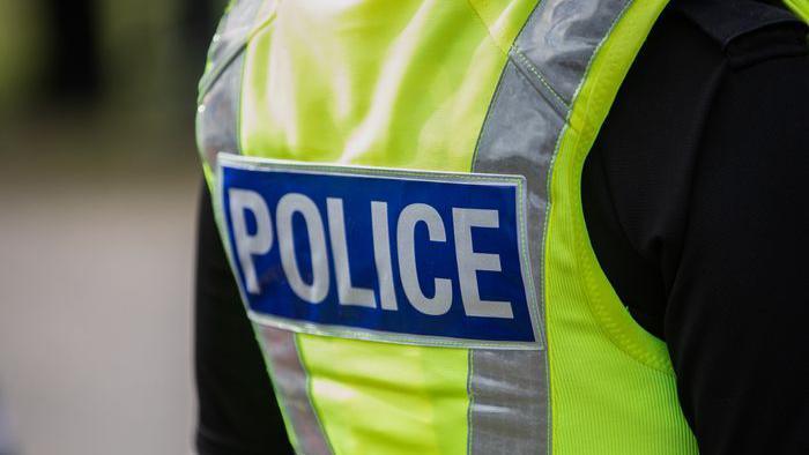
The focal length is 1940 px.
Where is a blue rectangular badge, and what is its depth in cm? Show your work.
Location: (379, 253)
Edge pixels: (220, 221), (532, 283)
Apparent size = √((532 − 220)² + (283 − 221)²) = 318 px
Actual size ≈ 26.0 cm
Distance = focal length × actual size / apparent size = 1940 × 26.0 / 318 = 158.6 cm
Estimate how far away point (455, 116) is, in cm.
151.9
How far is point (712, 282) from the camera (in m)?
1.412
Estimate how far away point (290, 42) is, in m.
1.638
